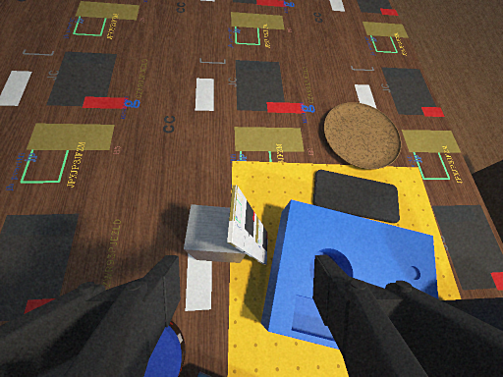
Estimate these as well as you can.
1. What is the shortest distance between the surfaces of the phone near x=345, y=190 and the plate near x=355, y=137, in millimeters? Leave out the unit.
17
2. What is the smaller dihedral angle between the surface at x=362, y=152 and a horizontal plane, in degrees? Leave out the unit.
0
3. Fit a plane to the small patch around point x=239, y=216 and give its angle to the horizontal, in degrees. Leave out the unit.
72
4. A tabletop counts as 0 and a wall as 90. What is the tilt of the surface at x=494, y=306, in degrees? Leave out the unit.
85
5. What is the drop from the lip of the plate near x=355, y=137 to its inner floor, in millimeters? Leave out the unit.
11
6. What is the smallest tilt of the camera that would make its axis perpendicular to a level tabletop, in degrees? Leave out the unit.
23
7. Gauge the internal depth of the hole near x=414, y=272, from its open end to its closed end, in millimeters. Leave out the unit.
5
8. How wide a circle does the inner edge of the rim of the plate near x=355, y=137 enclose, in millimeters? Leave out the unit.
145
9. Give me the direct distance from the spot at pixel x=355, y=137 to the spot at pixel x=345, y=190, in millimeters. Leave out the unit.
118
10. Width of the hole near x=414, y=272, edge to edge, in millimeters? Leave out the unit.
16
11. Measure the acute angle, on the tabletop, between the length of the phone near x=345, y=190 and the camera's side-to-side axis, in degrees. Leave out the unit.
10
